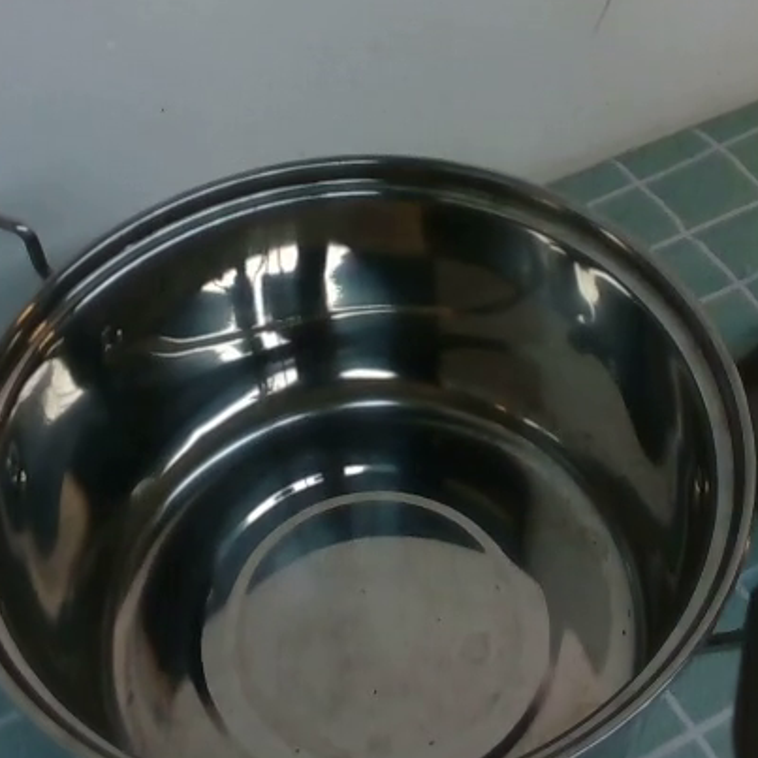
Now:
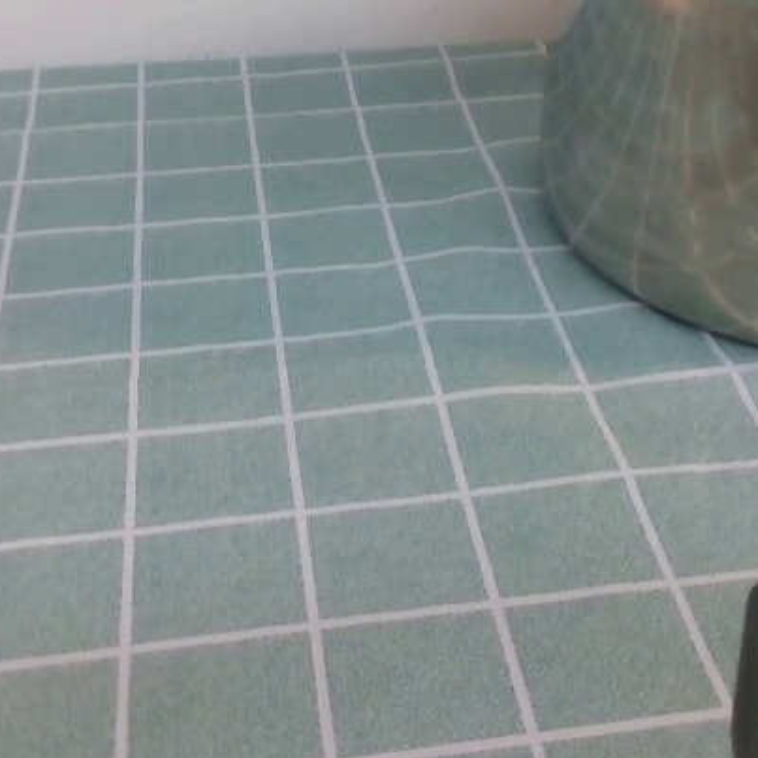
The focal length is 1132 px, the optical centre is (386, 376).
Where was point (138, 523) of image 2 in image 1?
out of view
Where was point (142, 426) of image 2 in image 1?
out of view
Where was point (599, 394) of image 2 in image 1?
out of view
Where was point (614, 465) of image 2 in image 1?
out of view
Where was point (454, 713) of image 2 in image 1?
out of view
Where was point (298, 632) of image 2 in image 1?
out of view
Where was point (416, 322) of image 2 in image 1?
out of view
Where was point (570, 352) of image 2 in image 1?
out of view
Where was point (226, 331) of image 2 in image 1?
out of view
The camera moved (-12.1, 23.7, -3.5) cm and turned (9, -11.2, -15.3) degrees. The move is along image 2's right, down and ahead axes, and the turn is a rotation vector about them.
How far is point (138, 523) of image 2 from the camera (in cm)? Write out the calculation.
Match in image 1: out of view, so can't triangulate
Depth by eye ≈ 33.4 cm
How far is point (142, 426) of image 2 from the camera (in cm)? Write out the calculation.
Match in image 1: out of view, so can't triangulate
Depth by eye ≈ 36.6 cm
